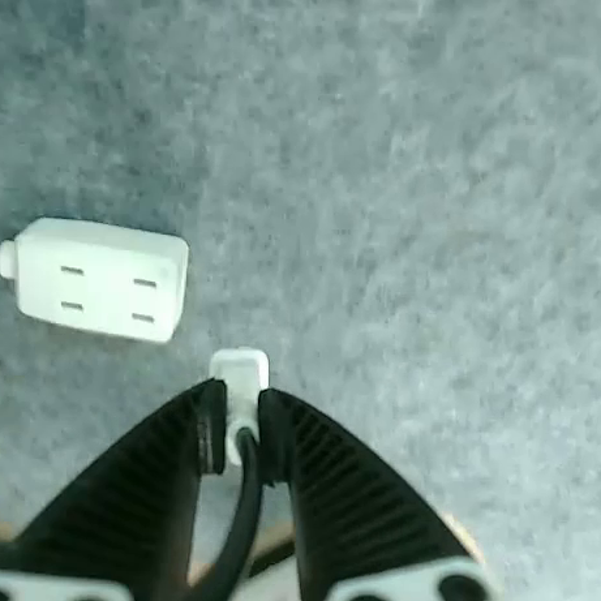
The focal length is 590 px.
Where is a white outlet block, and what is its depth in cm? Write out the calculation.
Location: (99, 282)
Edges: (82, 329), (100, 223)
Apparent span = sqrt((100 - 82)^2 + (329 - 223)^2) = 108 px
Physical span ≈ 3.4 cm
Distance = focal length * physical span / apparent span = 590 * 3.4 / 108 = 18.6 cm
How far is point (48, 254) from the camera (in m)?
0.18
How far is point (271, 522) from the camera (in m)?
0.25
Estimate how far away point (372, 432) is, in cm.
23.0
